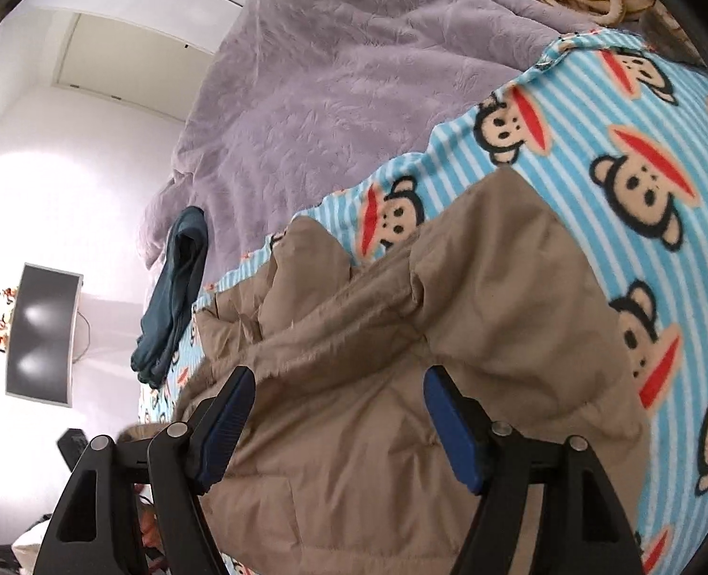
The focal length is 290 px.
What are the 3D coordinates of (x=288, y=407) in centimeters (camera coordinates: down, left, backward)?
(9.3, 5.0, -20.8)

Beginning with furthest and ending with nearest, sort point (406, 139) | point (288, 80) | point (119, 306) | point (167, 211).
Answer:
point (119, 306) → point (167, 211) → point (288, 80) → point (406, 139)

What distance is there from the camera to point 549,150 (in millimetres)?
161

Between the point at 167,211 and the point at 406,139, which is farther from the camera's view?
the point at 167,211

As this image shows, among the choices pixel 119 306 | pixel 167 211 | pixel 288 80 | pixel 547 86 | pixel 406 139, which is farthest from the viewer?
pixel 119 306

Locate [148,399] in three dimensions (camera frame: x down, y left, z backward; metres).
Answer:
(0.340, 0.621, -0.676)

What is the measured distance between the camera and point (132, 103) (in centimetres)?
144.5

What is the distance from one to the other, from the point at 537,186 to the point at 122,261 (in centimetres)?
181.1

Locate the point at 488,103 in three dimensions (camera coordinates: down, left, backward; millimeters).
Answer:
(-159, -118, -195)

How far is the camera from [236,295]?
0.325m

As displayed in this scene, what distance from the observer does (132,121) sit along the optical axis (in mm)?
1452

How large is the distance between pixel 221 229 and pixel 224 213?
0.114ft

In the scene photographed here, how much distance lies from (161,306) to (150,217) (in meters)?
0.373

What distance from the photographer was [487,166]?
0.632 ft

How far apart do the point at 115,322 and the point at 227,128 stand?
1212mm

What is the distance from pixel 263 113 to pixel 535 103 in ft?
1.718

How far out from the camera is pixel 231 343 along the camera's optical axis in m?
0.296

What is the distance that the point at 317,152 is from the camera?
0.359 meters

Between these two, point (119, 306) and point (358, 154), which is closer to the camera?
point (358, 154)

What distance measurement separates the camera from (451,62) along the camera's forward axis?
9.13 inches

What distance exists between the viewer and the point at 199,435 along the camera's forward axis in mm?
65

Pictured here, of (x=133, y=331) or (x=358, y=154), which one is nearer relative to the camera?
(x=358, y=154)

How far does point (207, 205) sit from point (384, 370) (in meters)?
0.563
